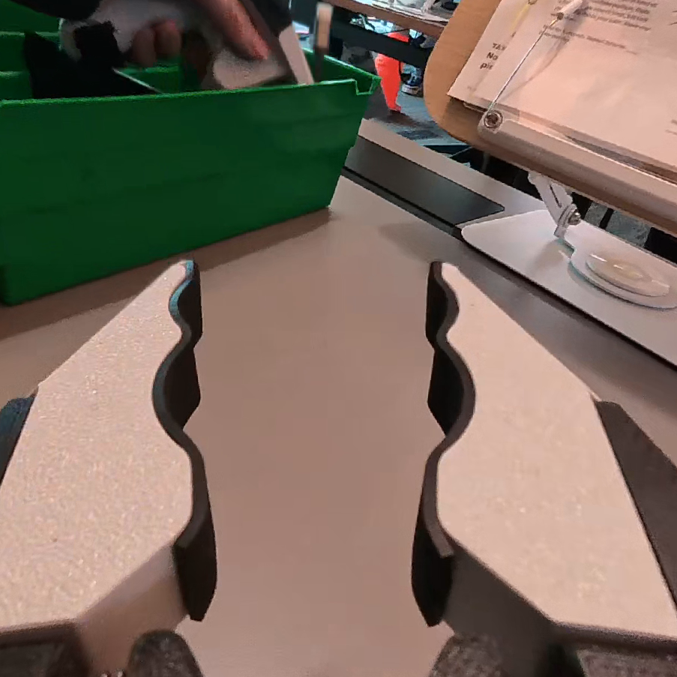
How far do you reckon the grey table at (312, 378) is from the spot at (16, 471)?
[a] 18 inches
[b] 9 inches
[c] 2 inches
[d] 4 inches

b

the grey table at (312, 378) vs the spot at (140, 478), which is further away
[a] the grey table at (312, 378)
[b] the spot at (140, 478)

a

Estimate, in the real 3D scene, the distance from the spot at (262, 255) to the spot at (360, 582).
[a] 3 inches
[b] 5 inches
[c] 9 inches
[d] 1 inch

c

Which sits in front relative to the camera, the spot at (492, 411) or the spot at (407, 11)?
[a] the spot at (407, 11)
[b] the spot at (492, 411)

b

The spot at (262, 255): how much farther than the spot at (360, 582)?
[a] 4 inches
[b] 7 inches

b

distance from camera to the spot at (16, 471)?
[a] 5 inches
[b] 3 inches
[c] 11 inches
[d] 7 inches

b

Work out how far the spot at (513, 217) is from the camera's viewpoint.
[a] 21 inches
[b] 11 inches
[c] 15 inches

a

